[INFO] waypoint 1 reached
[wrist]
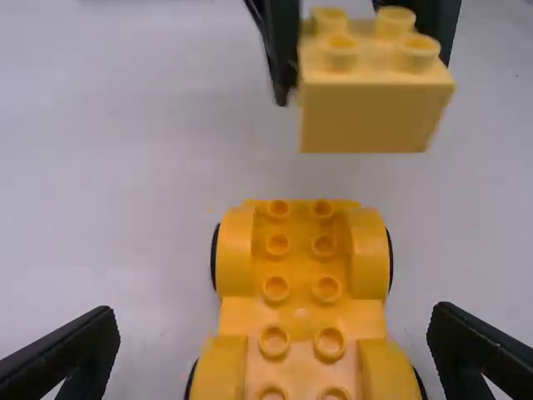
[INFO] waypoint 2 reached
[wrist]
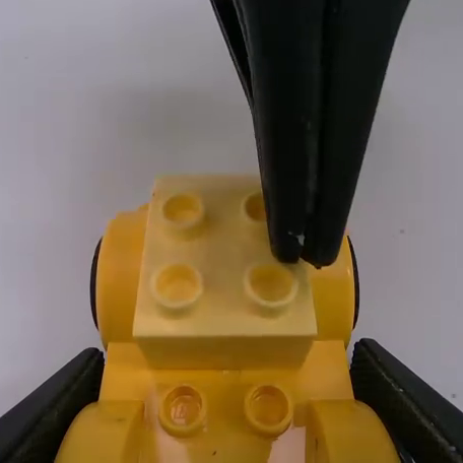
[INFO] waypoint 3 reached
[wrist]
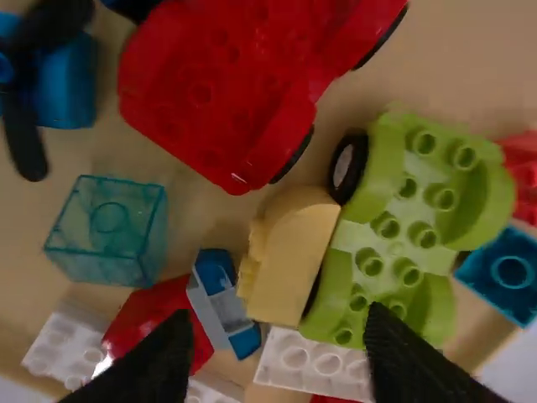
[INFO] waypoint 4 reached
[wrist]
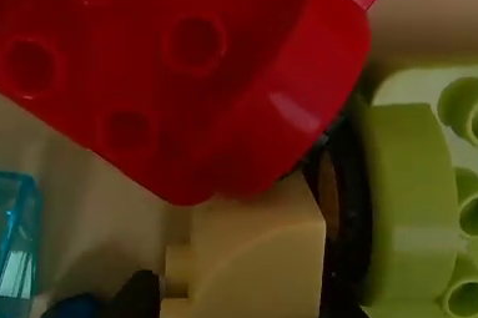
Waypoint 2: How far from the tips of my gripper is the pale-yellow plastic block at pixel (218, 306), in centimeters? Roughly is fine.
I'd put it at 3 cm.
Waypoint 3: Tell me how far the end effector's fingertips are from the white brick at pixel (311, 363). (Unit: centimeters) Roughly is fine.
It measures 6 cm.
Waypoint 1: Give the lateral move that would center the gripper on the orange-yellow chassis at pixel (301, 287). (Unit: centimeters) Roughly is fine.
About 1 cm right.
